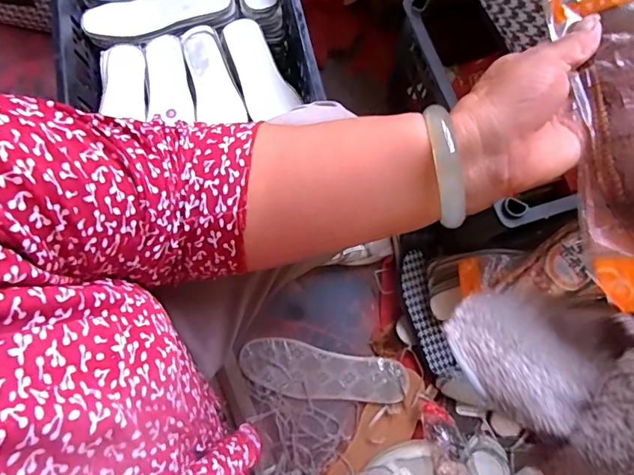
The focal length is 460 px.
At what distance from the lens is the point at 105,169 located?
0.774 feet

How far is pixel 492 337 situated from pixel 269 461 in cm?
54.4

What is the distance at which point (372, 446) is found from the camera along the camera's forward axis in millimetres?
750

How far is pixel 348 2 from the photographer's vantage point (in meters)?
0.898

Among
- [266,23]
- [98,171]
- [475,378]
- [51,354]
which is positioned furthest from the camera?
[266,23]

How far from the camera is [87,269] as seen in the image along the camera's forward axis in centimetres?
24.6

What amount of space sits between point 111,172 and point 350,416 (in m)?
0.634

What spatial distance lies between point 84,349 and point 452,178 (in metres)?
0.210

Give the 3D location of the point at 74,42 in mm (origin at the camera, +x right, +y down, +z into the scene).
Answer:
(-367, -294, 660)

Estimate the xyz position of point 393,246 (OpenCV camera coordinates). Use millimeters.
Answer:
(123, 13, 761)

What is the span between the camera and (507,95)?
0.851 feet

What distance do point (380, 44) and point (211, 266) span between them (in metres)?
0.684

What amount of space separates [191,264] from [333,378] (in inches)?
20.35

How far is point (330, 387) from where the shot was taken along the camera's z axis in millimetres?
772

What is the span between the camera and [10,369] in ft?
0.592

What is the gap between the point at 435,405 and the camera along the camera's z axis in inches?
29.16

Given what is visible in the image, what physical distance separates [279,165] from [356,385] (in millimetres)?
562

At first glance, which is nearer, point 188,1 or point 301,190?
point 301,190

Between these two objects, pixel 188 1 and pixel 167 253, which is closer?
pixel 167 253

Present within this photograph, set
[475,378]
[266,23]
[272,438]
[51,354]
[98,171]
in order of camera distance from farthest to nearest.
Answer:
1. [272,438]
2. [266,23]
3. [475,378]
4. [98,171]
5. [51,354]

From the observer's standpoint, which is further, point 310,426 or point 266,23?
point 310,426

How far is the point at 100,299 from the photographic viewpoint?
0.237 metres

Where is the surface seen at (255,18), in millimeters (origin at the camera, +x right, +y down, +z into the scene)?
(-94, -333, 669)
